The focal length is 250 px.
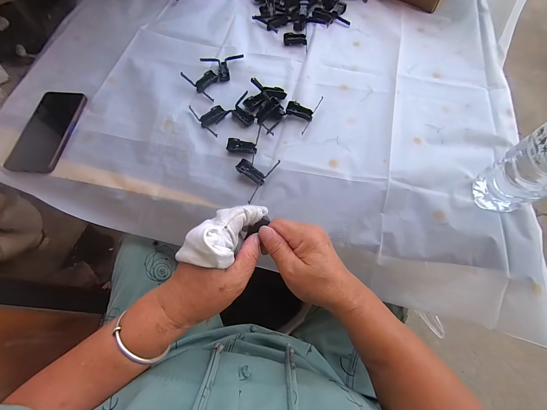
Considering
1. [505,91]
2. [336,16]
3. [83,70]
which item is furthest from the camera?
[336,16]

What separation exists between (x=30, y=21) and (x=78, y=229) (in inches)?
21.79

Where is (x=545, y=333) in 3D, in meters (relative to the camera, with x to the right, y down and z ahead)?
(0.342, 0.162, 0.317)

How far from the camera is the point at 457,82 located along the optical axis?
47.2cm

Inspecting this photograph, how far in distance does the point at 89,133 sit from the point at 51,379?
14.60 inches

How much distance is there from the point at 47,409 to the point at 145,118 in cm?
40.1

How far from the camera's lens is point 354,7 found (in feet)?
1.84

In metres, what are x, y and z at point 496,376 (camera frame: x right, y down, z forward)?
(0.637, 0.491, 0.721)

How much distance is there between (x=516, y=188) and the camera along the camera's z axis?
0.35 m

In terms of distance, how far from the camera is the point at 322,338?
41.2 centimetres

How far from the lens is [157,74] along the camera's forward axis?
0.49 m

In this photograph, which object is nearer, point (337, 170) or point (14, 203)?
point (337, 170)

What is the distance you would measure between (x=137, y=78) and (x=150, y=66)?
3.8 centimetres

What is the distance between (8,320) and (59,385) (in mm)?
481

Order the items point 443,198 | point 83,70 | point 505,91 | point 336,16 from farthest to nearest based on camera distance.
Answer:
point 336,16 > point 83,70 > point 505,91 > point 443,198

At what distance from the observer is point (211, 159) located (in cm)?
41.2

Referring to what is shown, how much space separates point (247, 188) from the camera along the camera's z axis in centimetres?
39.0

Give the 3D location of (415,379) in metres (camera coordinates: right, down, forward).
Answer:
(0.135, 0.166, 0.240)

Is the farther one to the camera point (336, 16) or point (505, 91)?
point (336, 16)

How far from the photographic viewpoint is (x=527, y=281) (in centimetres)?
32.1

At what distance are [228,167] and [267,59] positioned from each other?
0.846 ft

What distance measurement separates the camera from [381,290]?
354 mm
